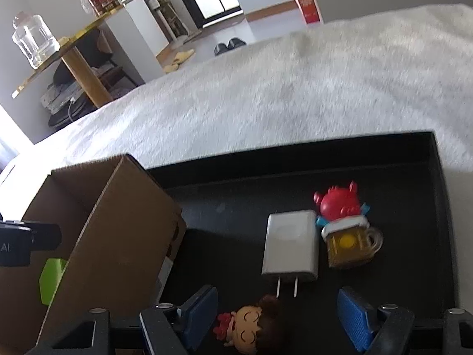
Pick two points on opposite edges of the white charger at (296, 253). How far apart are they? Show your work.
Actual span ~ 3.8 cm
Edge pixels: (264, 253), (318, 254)
Span in the image = sqrt((318 - 264)**2 + (254 - 253)**2) = 54 px
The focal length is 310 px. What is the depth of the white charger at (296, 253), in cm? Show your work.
Distance = focal length * actual span / span in the image = 310 * 3.8 / 54 = 21.8 cm
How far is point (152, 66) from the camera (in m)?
1.712
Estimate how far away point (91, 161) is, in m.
0.231
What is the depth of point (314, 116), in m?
0.336
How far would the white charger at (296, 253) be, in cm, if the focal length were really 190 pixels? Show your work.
Distance = focal length * actual span / span in the image = 190 * 3.8 / 54 = 13.4 cm
